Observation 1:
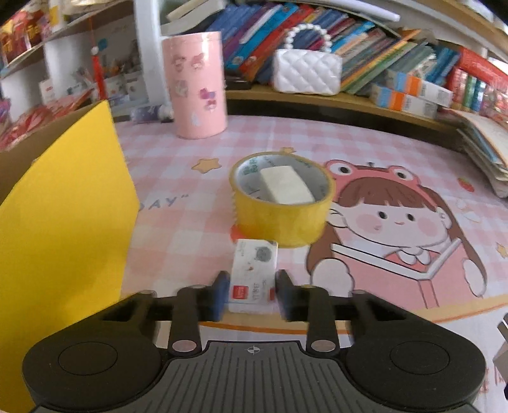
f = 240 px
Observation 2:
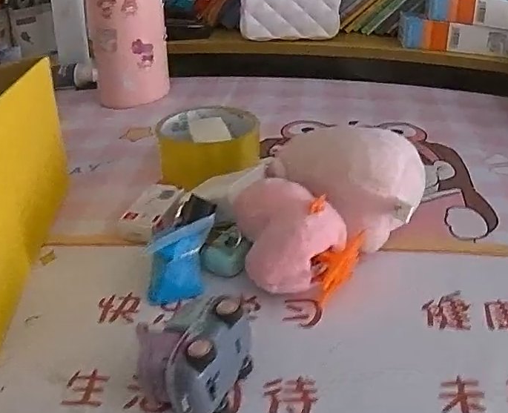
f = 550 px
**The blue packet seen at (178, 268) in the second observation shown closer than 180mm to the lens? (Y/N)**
N

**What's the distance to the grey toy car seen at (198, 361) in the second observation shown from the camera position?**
The depth is 238mm.

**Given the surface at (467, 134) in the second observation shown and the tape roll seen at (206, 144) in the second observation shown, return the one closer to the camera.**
The tape roll seen at (206, 144) in the second observation shown sits closer.

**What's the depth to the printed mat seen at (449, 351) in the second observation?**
Somewhere near 285mm.

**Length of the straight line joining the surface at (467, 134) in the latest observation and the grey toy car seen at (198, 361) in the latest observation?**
I get 412mm.

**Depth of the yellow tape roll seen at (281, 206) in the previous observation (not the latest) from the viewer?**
Somewhere near 170mm.

